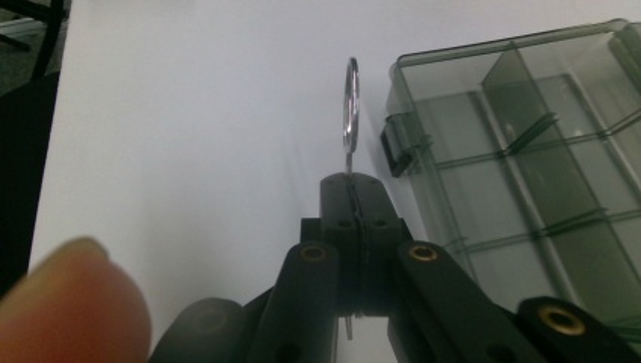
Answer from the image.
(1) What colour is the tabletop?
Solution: White
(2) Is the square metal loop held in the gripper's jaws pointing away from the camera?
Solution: The metal loop does point away from the camera, but it is rounded rather than square.
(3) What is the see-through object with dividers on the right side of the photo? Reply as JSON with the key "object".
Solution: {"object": "compartment box"}
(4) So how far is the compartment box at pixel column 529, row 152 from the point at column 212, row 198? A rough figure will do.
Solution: ~174 millimetres
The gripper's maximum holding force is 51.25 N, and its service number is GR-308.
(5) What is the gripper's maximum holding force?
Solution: The gripper's maximum holding force is 51.25 N.
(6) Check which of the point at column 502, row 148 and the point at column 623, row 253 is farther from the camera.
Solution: the point at column 502, row 148
